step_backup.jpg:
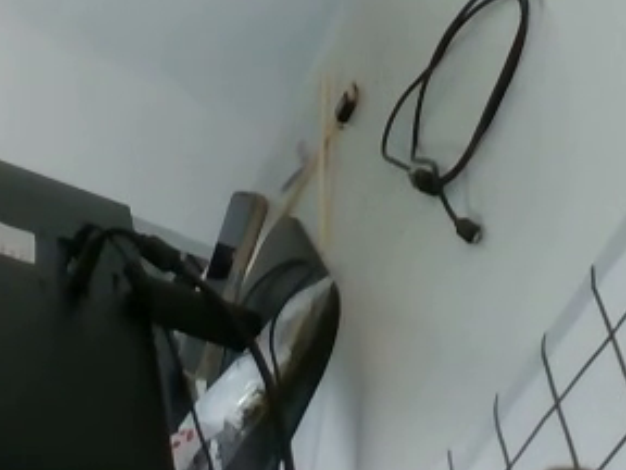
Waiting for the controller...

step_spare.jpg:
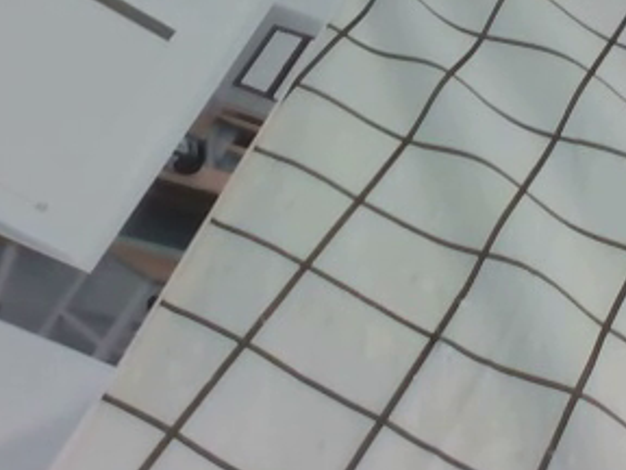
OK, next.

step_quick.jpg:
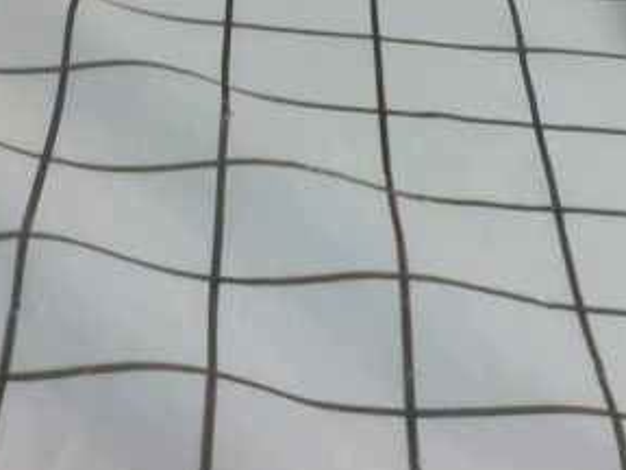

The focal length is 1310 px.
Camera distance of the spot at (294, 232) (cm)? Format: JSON {"estimate_cm": 34.0}
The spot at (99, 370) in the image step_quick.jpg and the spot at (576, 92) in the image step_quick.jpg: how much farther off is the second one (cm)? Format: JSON {"estimate_cm": 10.4}
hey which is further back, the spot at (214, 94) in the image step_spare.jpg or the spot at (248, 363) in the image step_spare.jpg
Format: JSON {"estimate": "spot at (214, 94) in the image step_spare.jpg"}
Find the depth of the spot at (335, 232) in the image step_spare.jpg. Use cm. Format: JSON {"estimate_cm": 42.8}
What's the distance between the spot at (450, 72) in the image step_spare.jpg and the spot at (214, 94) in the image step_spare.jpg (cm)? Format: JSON {"estimate_cm": 9.3}
